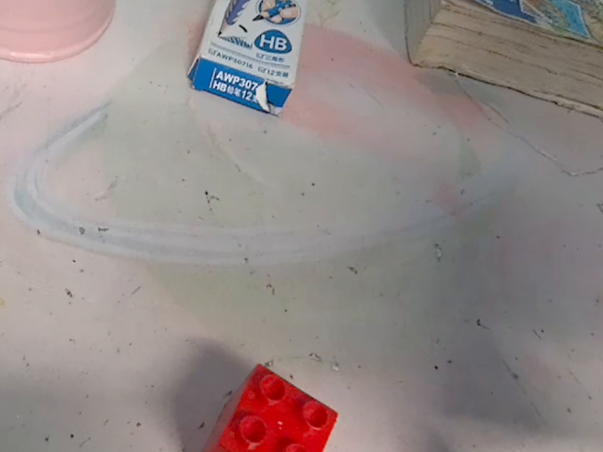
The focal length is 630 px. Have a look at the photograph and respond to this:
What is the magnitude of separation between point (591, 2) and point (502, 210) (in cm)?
13.7

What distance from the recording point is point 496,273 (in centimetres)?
33.2

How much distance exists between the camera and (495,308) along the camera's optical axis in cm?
32.0

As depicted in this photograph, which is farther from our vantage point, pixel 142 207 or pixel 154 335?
pixel 142 207

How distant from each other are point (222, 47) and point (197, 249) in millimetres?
103

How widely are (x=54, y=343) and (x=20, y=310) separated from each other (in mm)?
19

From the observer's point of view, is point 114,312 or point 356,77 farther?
point 356,77

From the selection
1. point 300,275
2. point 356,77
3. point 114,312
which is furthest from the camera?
point 356,77

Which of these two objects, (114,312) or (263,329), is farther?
(263,329)

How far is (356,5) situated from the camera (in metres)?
0.40

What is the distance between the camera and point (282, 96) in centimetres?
32.7

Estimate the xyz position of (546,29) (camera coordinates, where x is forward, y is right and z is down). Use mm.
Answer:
(379, 118, -89)

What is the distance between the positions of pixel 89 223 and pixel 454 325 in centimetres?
17.0

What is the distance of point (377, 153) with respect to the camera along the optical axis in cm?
34.6

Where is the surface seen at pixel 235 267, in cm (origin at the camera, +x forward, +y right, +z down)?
(27.9, -3.1, 1.9)

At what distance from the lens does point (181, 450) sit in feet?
0.74

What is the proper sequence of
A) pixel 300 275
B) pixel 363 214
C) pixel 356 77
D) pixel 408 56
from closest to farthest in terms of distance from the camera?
pixel 300 275 < pixel 363 214 < pixel 356 77 < pixel 408 56

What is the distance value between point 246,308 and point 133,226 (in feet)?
0.20

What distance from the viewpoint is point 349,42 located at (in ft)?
1.26

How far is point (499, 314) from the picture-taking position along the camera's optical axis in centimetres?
31.9

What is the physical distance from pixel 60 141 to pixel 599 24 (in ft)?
0.98

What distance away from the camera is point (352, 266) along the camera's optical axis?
0.30 metres

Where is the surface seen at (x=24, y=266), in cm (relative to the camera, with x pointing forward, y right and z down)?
(24.2, -11.4, 1.5)
